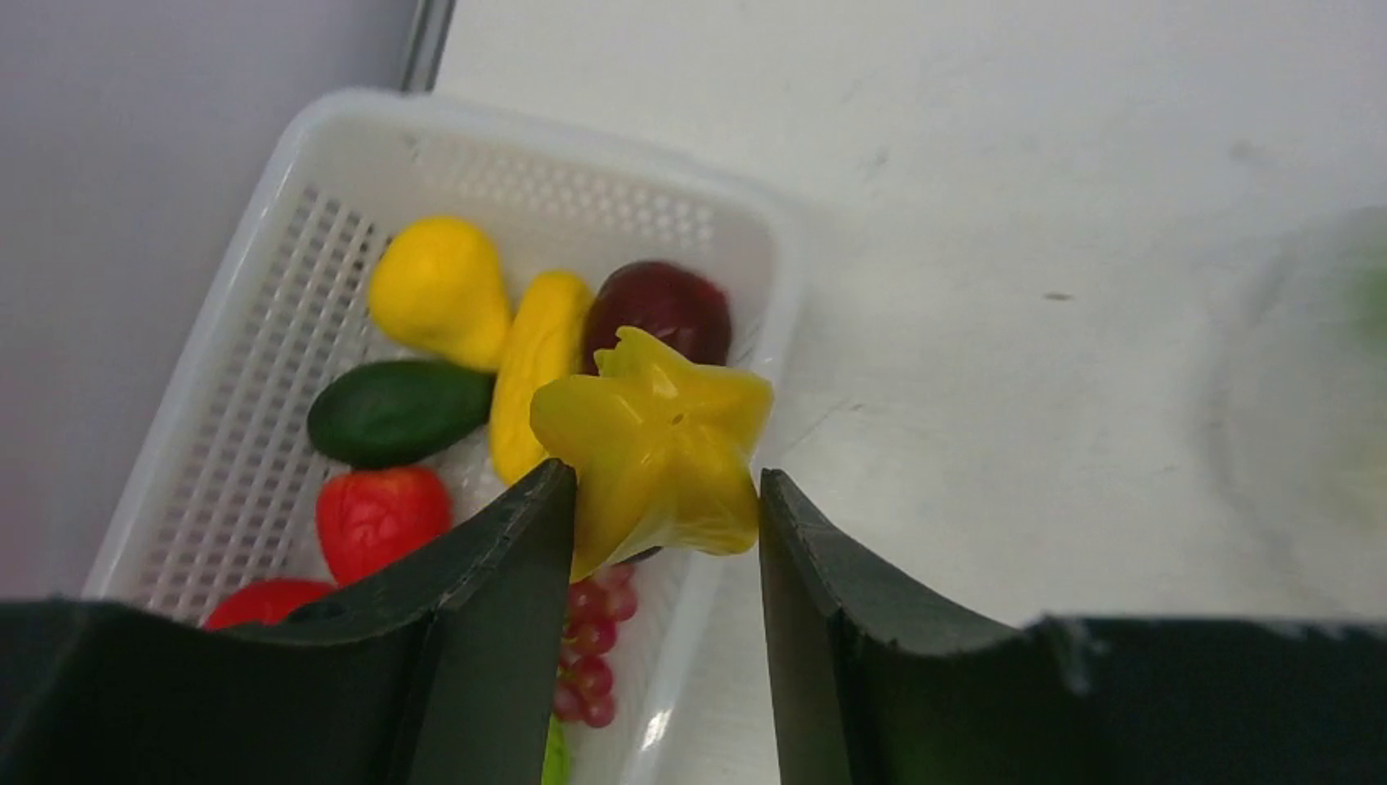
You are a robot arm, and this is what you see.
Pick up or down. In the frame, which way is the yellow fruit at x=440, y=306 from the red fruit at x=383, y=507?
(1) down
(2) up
(2)

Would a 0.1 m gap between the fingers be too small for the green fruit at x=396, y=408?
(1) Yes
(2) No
(2)

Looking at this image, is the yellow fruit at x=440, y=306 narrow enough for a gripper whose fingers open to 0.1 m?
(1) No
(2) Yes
(2)

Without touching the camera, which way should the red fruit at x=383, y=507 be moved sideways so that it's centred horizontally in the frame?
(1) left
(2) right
(2)

